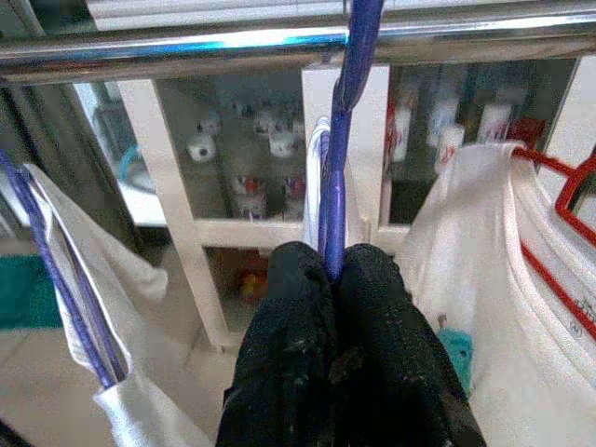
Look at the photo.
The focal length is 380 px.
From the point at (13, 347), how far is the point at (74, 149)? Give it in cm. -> 60.5
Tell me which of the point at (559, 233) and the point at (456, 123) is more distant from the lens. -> point at (456, 123)
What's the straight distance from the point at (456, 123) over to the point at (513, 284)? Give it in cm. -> 44.9
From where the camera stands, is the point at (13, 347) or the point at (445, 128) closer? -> point at (445, 128)
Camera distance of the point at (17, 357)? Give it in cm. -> 104.1
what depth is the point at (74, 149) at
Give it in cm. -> 95.9
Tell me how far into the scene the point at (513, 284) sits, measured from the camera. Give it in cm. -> 26.7
